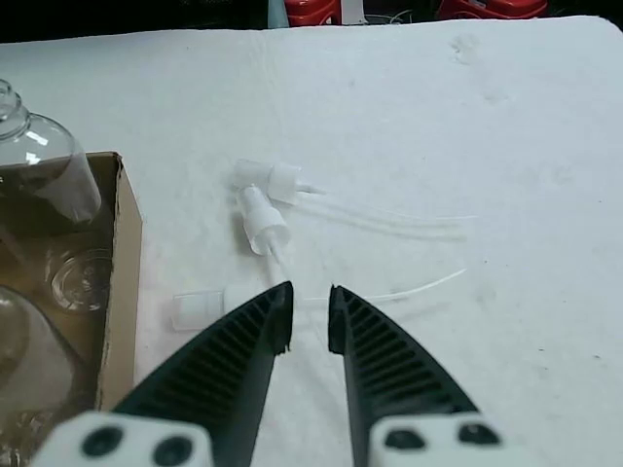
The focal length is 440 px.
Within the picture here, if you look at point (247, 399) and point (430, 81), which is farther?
point (430, 81)

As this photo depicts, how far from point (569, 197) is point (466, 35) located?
0.216 meters

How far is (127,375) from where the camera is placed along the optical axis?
185 mm

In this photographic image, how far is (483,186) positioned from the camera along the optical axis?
11.64 inches

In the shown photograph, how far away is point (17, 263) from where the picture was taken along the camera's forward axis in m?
0.230

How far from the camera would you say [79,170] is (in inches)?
6.75

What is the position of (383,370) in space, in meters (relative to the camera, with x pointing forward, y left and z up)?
(0.100, -0.014, -0.031)

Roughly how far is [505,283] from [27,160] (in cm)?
23.1

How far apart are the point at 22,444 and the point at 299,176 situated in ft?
0.650

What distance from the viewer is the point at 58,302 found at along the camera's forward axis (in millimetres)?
218

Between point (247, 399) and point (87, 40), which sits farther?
point (87, 40)

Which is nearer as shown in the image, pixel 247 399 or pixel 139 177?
pixel 247 399

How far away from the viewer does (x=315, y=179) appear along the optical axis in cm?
28.8

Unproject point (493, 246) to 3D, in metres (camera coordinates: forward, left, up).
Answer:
(0.263, -0.104, -0.008)

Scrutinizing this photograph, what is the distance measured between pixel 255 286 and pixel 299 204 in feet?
0.211

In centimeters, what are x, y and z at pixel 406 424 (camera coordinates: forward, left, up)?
(7.8, -1.5, -3.4)

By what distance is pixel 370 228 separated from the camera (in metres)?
0.265

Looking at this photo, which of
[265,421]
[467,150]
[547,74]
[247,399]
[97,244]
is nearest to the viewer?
[247,399]

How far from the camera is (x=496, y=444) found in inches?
2.93

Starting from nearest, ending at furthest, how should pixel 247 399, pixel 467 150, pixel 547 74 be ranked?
pixel 247 399 → pixel 467 150 → pixel 547 74

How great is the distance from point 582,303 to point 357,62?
259 mm

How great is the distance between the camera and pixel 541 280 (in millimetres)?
250

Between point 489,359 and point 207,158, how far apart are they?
0.210m
